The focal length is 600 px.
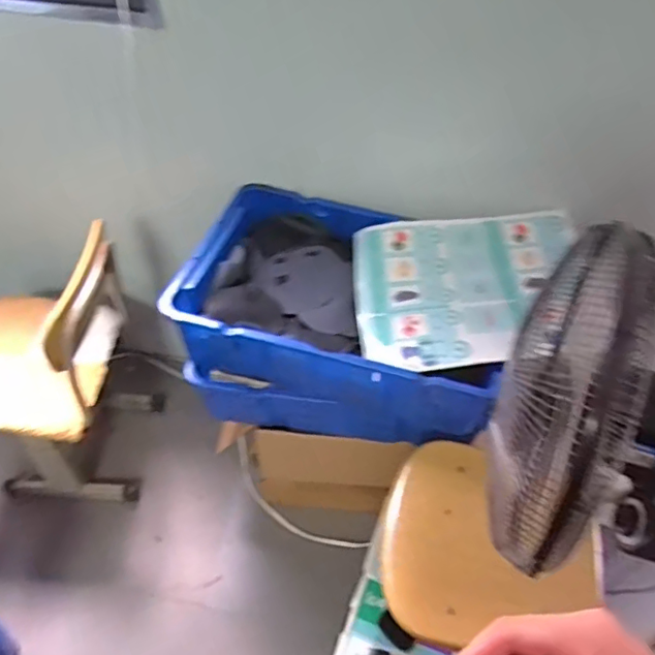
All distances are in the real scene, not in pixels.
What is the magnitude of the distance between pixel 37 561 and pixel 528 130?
165.1 centimetres

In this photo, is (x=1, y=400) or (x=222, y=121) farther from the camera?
(x=222, y=121)

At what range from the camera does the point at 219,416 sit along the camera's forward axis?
1.280 meters

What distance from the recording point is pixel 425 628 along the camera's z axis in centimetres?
93.2

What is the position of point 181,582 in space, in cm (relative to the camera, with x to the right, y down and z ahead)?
(-38.2, 66.5, 155.7)

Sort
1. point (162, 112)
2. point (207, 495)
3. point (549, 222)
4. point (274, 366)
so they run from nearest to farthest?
point (274, 366) → point (549, 222) → point (162, 112) → point (207, 495)

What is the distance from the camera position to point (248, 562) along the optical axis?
1582 mm

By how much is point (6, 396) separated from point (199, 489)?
0.562 m

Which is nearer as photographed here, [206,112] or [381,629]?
[381,629]

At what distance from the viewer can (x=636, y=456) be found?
0.674 meters

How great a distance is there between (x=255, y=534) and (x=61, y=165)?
108.4cm

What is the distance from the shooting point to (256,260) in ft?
4.364

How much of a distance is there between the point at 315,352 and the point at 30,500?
1023 millimetres

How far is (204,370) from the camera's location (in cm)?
124.3

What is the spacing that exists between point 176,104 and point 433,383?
95.9 centimetres

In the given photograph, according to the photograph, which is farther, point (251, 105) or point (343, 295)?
point (251, 105)

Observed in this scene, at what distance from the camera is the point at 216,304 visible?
3.895 ft

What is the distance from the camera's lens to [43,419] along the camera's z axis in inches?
53.30

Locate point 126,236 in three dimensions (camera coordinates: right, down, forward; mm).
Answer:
(-535, -244, 1588)

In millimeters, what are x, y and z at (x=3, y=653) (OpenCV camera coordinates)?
(-700, 704, 1288)

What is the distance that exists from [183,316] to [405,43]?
0.813 metres

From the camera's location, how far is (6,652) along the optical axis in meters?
1.305

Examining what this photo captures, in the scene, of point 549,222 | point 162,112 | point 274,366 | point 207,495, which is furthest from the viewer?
point 207,495
